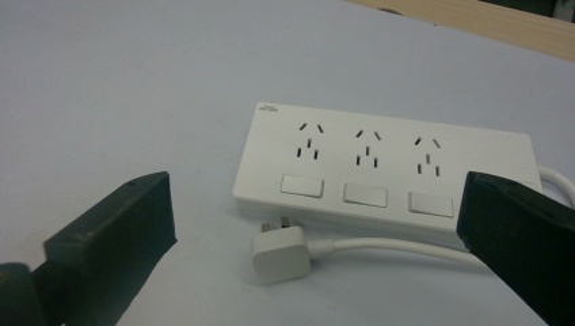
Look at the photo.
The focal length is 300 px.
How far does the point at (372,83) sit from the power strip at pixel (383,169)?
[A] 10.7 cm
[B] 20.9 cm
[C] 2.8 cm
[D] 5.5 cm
[A]
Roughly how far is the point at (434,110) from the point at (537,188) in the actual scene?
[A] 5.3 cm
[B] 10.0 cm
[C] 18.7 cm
[B]
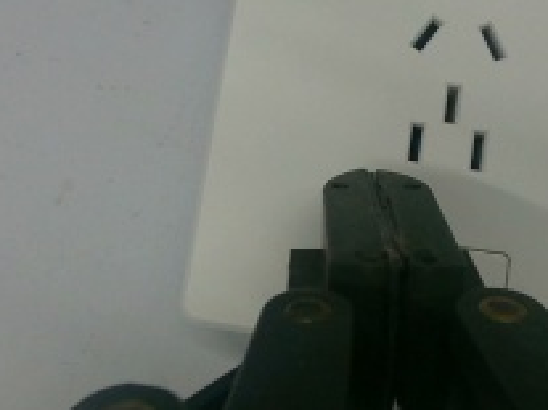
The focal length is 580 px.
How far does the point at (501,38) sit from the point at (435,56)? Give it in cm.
1.4 cm
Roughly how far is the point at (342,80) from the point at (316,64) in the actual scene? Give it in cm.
0.7 cm
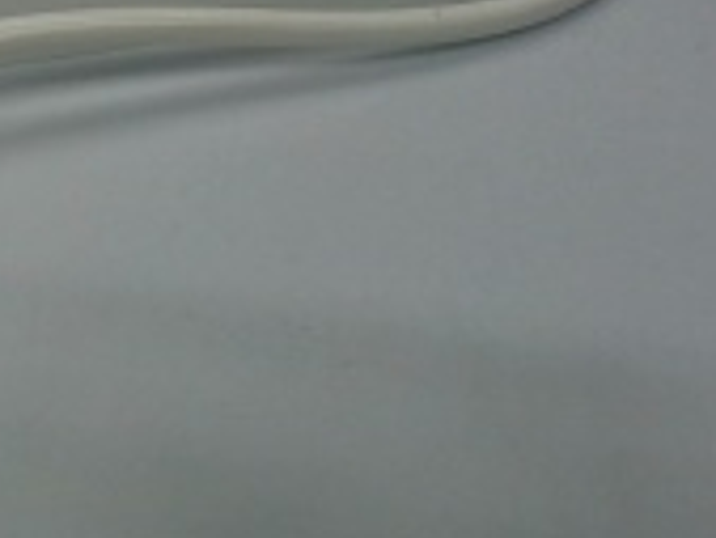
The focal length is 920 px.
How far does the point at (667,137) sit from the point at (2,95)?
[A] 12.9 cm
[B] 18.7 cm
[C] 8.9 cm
[A]
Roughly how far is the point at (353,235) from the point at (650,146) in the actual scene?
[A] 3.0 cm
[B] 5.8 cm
[B]
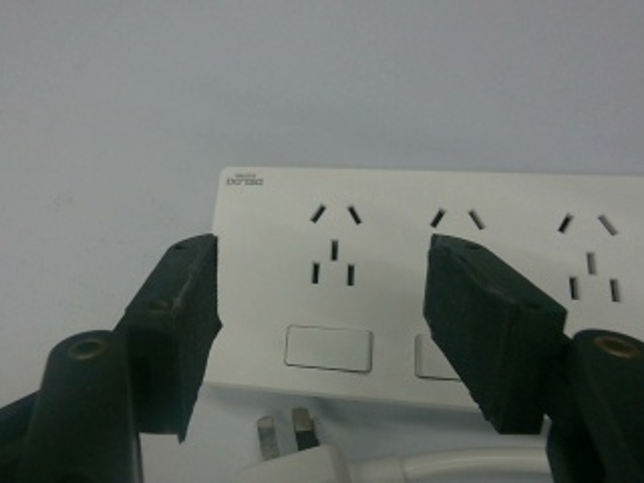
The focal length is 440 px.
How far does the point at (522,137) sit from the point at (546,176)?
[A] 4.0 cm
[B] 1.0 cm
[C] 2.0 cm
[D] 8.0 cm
[A]
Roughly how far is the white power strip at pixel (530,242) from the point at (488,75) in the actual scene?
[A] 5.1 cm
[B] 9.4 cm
[B]
